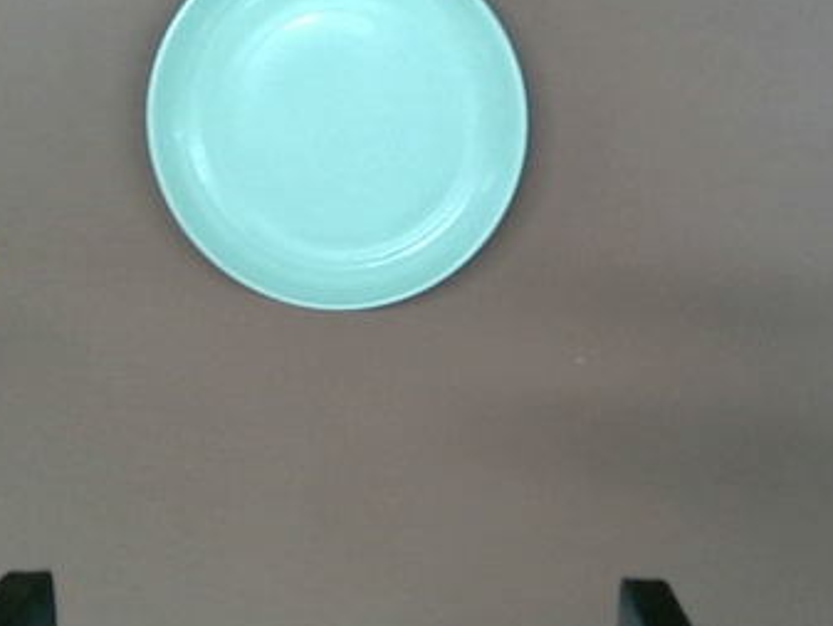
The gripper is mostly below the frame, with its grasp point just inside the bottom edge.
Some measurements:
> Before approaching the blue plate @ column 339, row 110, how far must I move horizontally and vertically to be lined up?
23 mm left and 94 mm up.
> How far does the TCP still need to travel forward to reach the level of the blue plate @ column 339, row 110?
371 mm.
